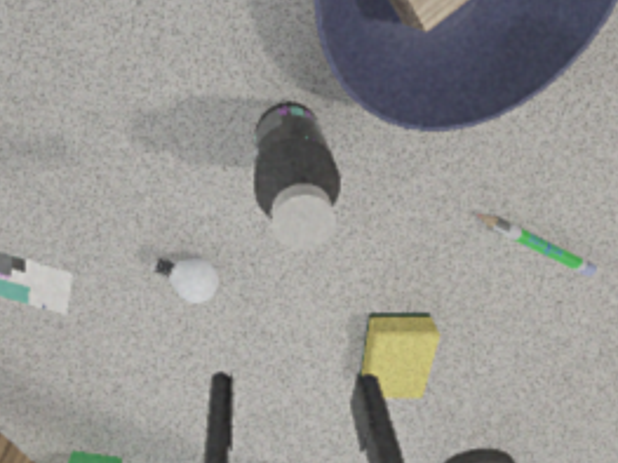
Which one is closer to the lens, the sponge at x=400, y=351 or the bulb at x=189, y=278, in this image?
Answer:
The bulb
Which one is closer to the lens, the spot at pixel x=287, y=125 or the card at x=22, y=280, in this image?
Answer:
The spot at pixel x=287, y=125
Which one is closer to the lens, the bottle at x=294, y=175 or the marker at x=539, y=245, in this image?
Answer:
The bottle
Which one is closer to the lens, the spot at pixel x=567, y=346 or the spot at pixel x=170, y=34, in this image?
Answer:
The spot at pixel x=170, y=34
